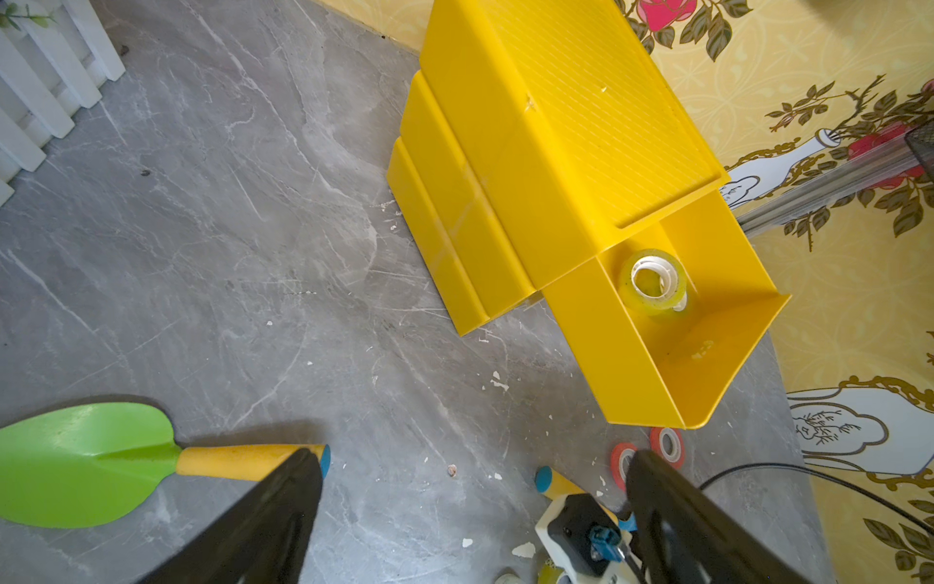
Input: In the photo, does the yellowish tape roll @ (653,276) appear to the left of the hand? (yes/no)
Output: no
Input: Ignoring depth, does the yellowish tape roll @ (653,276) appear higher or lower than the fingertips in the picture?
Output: higher
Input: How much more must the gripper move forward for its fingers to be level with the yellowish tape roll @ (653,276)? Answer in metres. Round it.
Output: roughly 0.19 metres
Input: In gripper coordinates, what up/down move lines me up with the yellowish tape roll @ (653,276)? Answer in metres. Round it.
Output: 0.03 metres down
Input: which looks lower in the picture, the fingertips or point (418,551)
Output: point (418,551)
